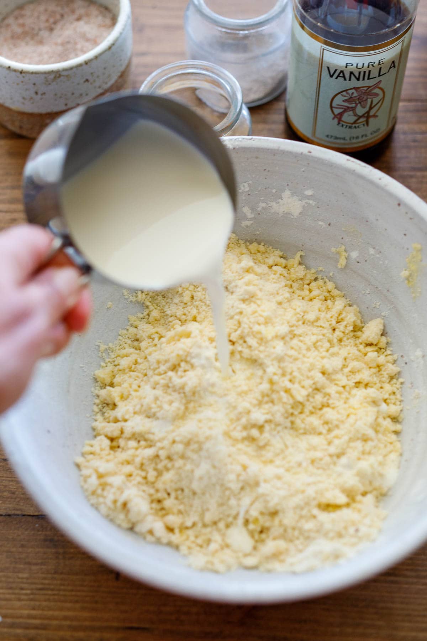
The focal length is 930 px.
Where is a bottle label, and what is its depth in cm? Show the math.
Pixel: (344, 89)
Opposite edges: (287, 98), (402, 80)
Apparent size = √((402 − 287)² + (98 − 80)²) = 116 px
Actual size ≈ 6.6 cm
Distance from the camera = focal length × actual size / apparent size = 930 × 6.6 / 116 = 52.9 cm
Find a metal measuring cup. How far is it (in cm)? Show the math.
Pixel: (91, 144)
Opposite edges: (24, 192), (197, 115)
Apparent size = √((197 − 24)² + (192 − 115)²) = 189 px
Actual size ≈ 8.2 cm
Distance from the camera = focal length × actual size / apparent size = 930 × 8.2 / 189 = 40.3 cm
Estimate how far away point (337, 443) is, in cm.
45.2
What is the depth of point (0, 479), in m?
0.489
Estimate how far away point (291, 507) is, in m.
0.432
